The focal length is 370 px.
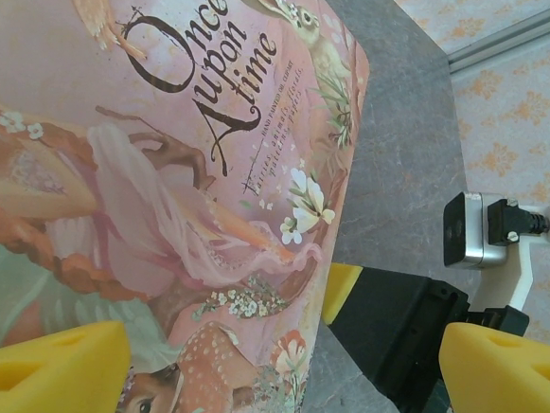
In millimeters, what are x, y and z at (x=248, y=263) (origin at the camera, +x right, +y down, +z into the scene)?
(-10, 22, 147)

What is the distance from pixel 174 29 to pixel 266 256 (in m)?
0.093

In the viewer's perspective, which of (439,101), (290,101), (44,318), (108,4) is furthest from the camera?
(439,101)

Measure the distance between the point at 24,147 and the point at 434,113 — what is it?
0.547 m

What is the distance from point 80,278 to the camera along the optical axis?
10.6 centimetres

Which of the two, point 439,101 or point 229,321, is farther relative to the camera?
point 439,101

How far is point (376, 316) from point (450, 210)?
90mm

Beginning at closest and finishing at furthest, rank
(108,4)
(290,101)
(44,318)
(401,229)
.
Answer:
(44,318) < (108,4) < (290,101) < (401,229)

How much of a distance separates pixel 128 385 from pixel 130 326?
1.6cm

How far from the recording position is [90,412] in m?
0.079

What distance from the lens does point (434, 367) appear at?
171 mm

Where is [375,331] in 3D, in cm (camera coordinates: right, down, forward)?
(5.0, 6.2, 18.6)

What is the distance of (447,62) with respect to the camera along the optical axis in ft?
2.059

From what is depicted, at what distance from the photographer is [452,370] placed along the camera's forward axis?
88 millimetres

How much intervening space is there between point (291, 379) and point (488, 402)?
0.085m

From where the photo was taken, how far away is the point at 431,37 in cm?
61.9

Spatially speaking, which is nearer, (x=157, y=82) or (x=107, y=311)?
(x=107, y=311)

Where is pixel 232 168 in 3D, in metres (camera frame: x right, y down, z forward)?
(-0.017, -0.015, 0.150)

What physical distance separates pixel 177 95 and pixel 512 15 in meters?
0.676

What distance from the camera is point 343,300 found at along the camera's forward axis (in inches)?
7.61

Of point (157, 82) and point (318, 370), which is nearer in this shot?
point (157, 82)

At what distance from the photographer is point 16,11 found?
0.105m

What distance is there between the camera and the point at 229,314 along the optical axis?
0.427 feet
